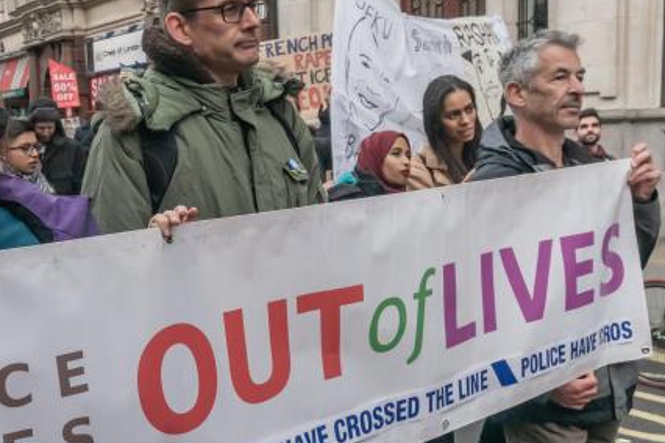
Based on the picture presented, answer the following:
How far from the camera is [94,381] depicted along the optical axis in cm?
181

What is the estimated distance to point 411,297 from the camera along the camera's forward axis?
250 cm

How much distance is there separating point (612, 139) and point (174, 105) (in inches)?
443

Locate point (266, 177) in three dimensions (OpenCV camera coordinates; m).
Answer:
(-0.19, -0.12, 2.48)

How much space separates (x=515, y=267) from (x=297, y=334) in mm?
847

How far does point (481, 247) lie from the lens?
269 cm

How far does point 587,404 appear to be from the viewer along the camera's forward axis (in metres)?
2.78

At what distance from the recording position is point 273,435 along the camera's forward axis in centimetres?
217

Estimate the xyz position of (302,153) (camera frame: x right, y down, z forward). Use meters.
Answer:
(-0.09, -0.20, 2.66)

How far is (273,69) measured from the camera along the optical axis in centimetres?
277

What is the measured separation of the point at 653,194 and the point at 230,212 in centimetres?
155

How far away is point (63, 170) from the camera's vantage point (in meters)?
7.42

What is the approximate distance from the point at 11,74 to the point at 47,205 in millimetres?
28947

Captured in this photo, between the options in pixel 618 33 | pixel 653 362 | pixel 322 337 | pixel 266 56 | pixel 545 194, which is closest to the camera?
pixel 322 337

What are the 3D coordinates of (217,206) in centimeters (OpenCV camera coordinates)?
(-31, -4, 237)

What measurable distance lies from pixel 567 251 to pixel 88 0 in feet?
78.6

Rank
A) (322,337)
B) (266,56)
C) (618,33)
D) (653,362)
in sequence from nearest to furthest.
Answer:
(322,337) → (653,362) → (266,56) → (618,33)

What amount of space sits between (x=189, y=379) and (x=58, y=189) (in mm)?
5731

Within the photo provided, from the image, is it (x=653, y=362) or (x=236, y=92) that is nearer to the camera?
(x=236, y=92)

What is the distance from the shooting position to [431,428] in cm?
256

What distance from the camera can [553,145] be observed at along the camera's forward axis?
3.01 m

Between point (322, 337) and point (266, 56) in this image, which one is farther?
point (266, 56)
